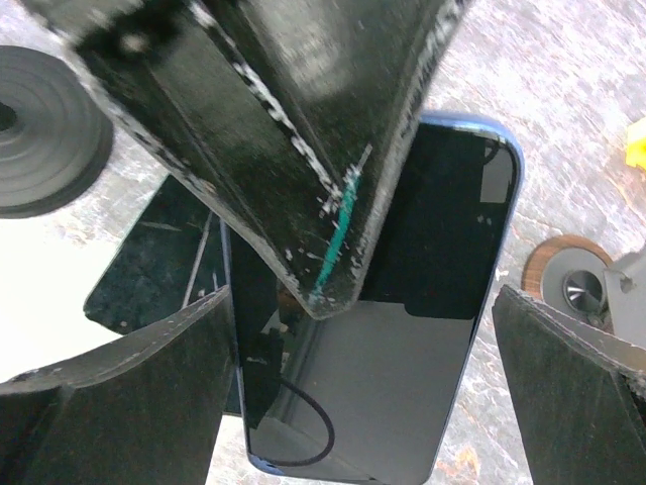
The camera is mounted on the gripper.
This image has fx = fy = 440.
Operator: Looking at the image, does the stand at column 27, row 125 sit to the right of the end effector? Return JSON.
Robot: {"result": false}
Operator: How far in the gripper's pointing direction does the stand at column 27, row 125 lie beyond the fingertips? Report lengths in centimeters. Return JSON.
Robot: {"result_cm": 14.7}
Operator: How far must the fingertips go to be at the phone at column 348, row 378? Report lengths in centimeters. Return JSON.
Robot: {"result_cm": 2.9}
